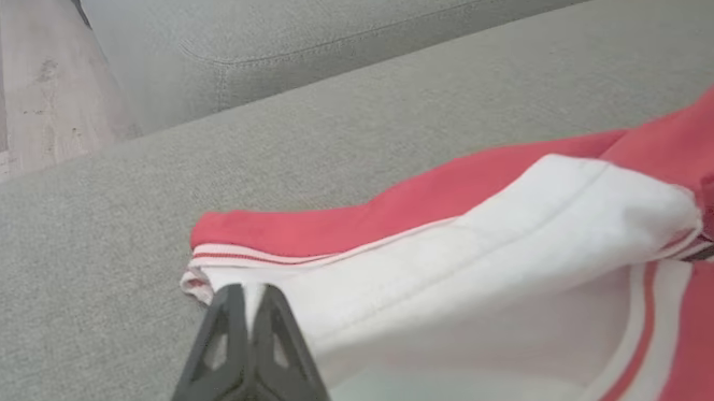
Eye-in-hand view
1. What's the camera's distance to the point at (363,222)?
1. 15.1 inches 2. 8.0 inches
2
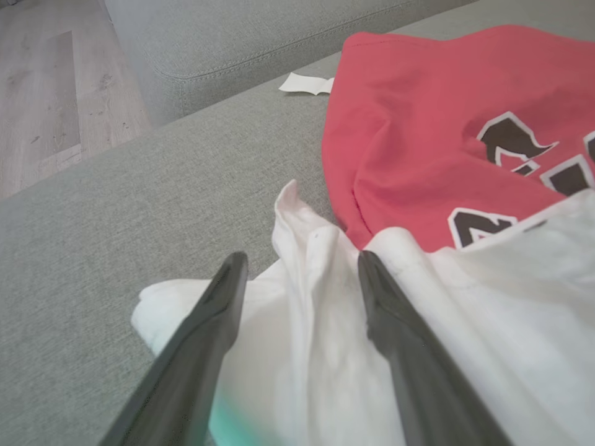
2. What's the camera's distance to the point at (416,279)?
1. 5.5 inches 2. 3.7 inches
2
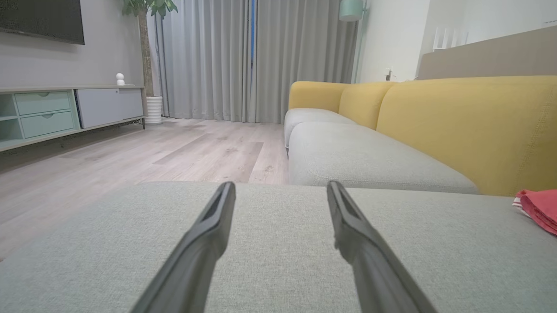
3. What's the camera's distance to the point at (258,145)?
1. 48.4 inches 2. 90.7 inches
2
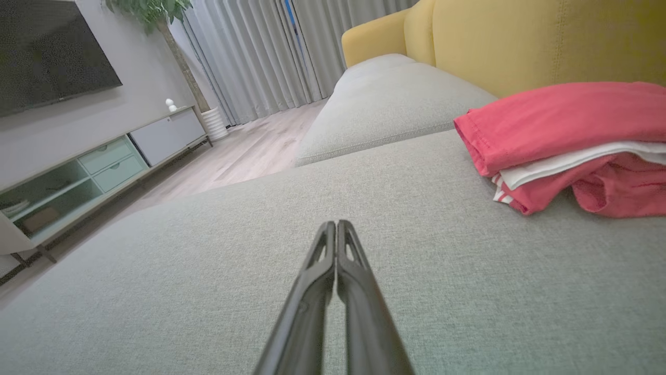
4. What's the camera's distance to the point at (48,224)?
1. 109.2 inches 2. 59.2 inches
2
